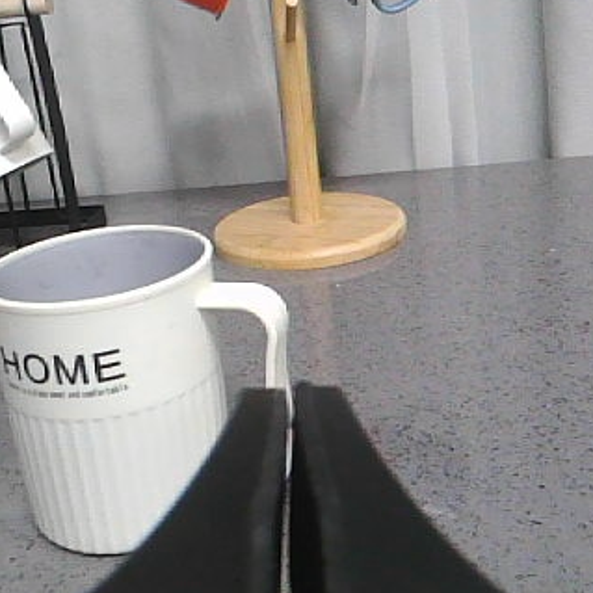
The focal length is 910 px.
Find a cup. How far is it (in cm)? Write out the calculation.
Pixel: (116, 387)
Edge pixels: (10, 415), (286, 344)
Span in the image = sqrt((286 - 10)^2 + (415 - 344)^2) = 285 px
True span ≈ 10.0 cm
Depth = focal length * true span / span in the image = 910 * 10.0 / 285 = 31.9 cm
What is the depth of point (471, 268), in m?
0.55
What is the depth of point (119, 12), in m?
0.77
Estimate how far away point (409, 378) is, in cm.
42.9
